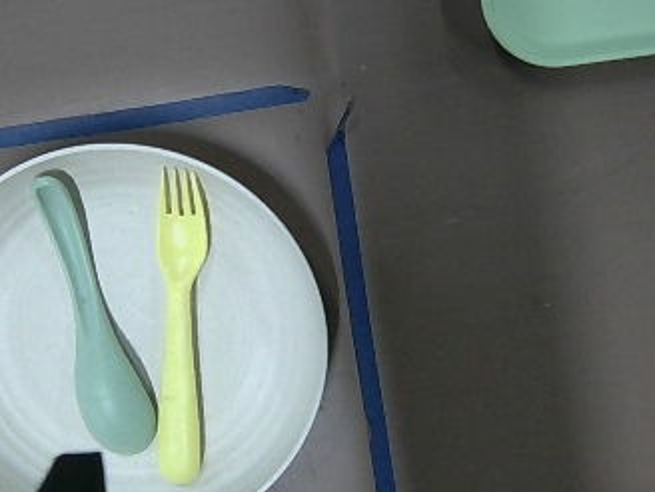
The z-distance from the camera to the spot at pixel (x=618, y=327) is 18.7 inches.
The camera depth at the spot at pixel (x=292, y=423) is 18.9 inches.
In camera coordinates, the spot at pixel (x=330, y=431) has a depth of 19.2 inches.
The vector from the spot at pixel (x=646, y=307) to the spot at pixel (x=292, y=423) has a length of 7.4 inches.
Measured point to point, the spot at pixel (x=330, y=431) and the spot at pixel (x=518, y=119) are 7.3 inches apart.
The spot at pixel (x=636, y=307) is at a depth of 18.7 inches.
From where the picture was taken, the spot at pixel (x=354, y=457) is about 19.3 inches away.
